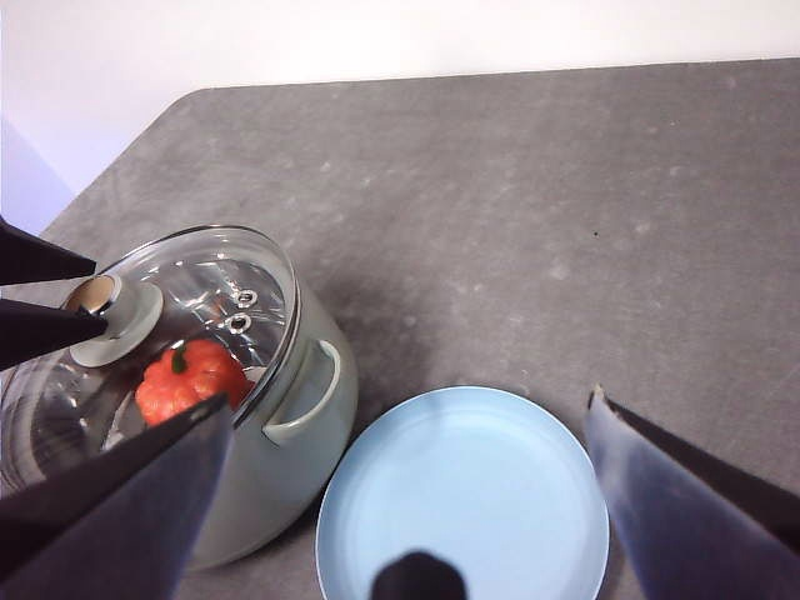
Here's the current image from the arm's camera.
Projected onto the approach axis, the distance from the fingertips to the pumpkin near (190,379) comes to 256 millimetres.
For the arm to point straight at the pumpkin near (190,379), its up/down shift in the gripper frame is 136 millimetres down.
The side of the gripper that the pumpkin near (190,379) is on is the left.
